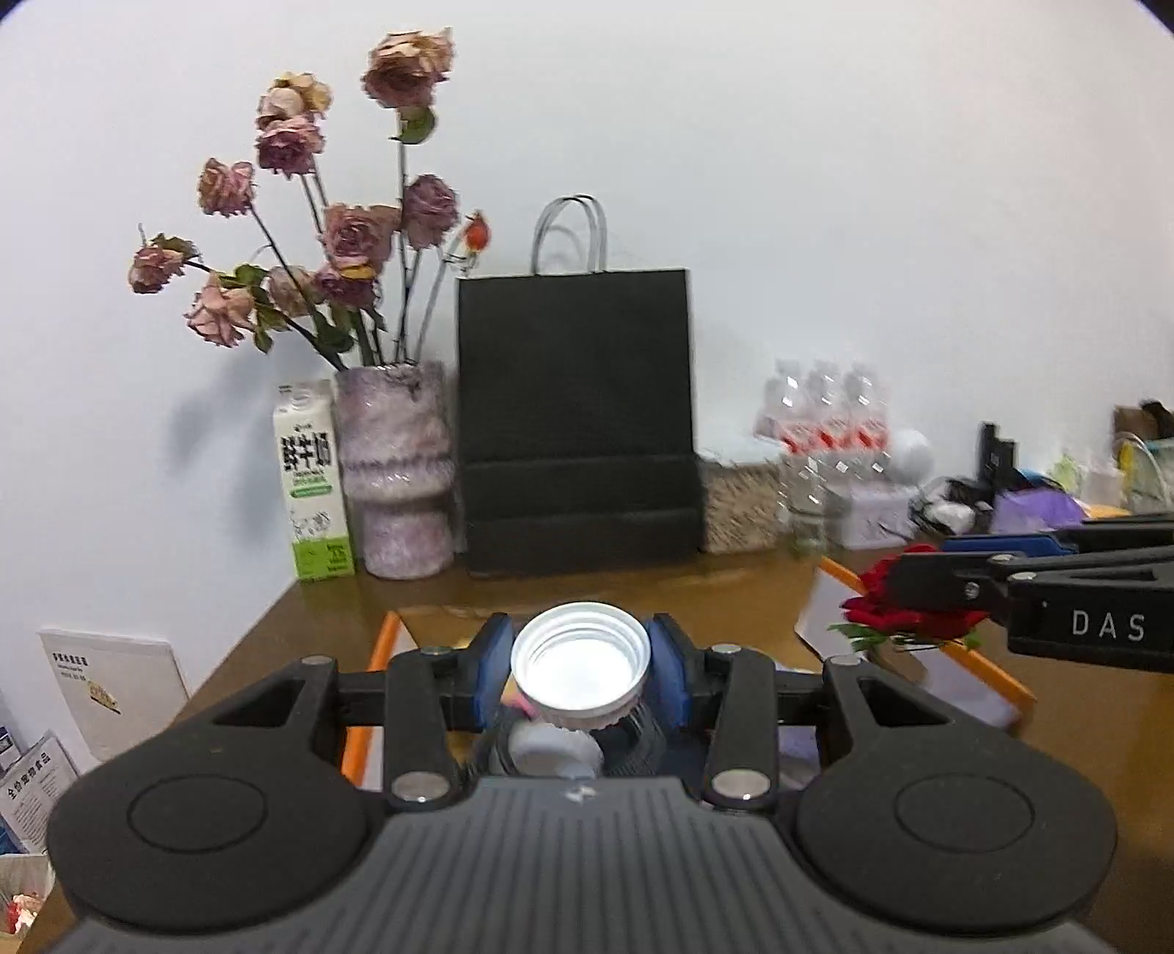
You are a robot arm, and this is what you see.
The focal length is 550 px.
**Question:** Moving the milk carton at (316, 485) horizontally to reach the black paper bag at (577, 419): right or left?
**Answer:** Right

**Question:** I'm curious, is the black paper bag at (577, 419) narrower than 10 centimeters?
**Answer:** No

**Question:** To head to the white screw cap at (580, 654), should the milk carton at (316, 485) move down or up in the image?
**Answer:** Down

